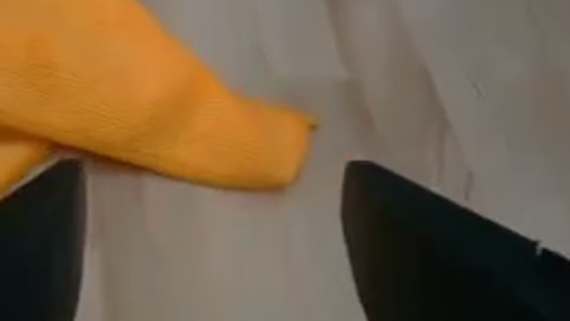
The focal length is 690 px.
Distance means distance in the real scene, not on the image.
The vector from the spot at <387, 241> to the spot at <486, 66> has a length of 324 mm.
The segment joining the spot at <340, 66> and the spot at <224, 224> has a length of 118 mm.
The distance between the lens and the spot at <11, 146> is 244 mm.
In this photo, of the spot at <233, 269> and the spot at <486, 66>, the more distant one is the spot at <486, 66>.
The segment joining the spot at <233, 269> and the spot at <11, 146> has a length of 96 mm.
Of the spot at <387, 241> and the spot at <340, 66>, the more remote from the camera is the spot at <340, 66>.
Comparing how far the spot at <224, 224> and the spot at <457, 170> are from the camera, the farther is the spot at <457, 170>.
